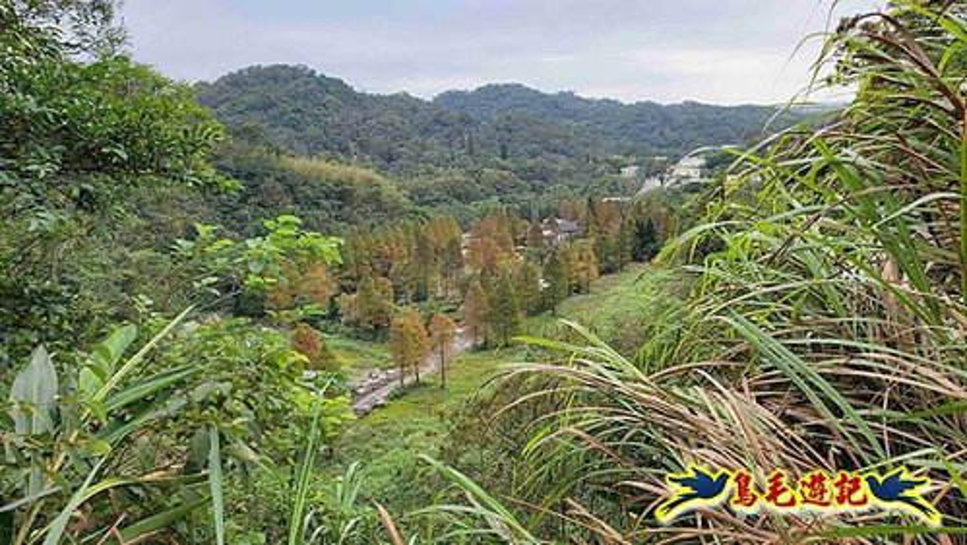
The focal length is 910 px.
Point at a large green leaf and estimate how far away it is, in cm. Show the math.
Position in the image: (35, 394)
Endpoints: (28, 435), (41, 346)
Apparent span = √((41 - 28)² + (435 - 346)²) = 90 px
Actual span ≈ 28.0 cm
Depth = focal length × actual span / apparent span = 910 × 28.0 / 90 = 283.1 cm
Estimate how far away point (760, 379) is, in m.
2.887
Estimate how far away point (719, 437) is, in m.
2.786
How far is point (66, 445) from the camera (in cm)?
276.5
